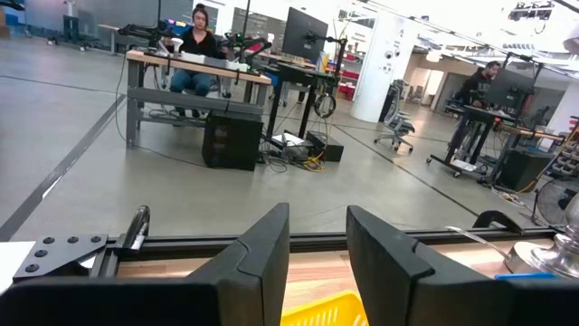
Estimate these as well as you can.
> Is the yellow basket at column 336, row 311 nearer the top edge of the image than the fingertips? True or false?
False
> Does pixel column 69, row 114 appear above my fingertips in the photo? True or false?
True
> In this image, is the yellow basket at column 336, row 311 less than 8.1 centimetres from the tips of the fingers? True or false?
False
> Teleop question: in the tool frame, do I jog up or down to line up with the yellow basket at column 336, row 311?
Down
